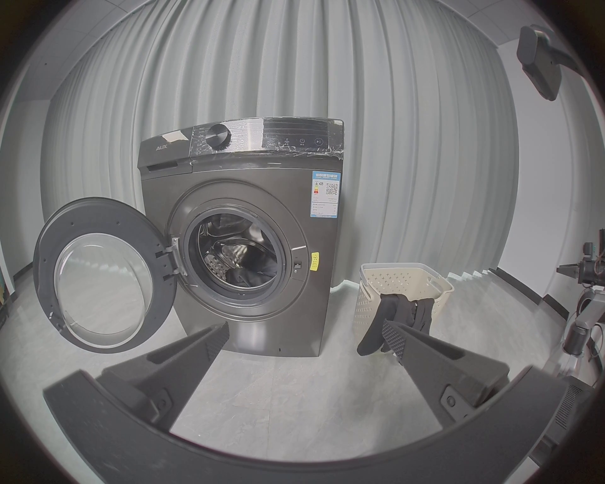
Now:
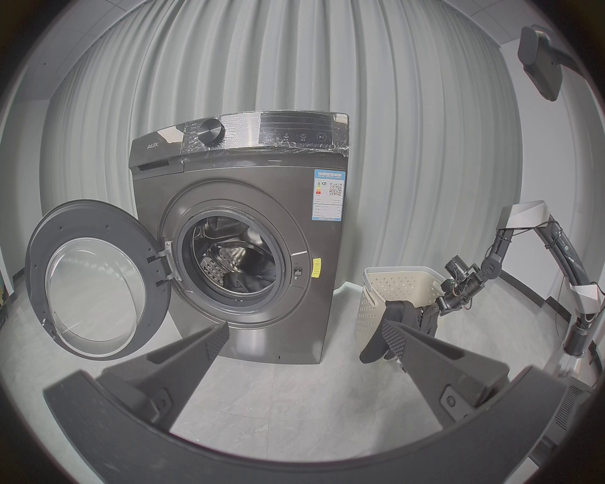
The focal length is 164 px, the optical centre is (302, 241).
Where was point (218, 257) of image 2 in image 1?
[220, 254]
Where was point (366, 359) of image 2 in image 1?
[363, 352]
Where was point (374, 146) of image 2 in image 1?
[371, 148]
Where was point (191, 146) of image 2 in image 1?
[199, 148]
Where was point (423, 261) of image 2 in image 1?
[420, 258]
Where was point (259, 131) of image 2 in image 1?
[262, 136]
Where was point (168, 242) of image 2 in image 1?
[175, 238]
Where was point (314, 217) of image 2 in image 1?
[312, 215]
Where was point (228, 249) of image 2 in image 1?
[230, 246]
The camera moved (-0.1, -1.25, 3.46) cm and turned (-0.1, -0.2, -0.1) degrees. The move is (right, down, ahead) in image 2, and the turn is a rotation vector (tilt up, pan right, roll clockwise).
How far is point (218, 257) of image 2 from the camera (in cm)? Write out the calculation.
Match in image 1: (220, 254)
Lens distortion: small
Corrected for the turn = (220, 254) rotated by (0.1, 0.2, 0.1) degrees = (221, 254)
Disparity in x = 221 − 218 = 3 px, too small to triangulate
Depth by eye ≈ 75.3 cm
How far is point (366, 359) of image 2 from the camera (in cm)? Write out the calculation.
Match in image 1: (363, 352)
Lens distortion: too large to triangulate
Depth by eye ≈ 50.5 cm
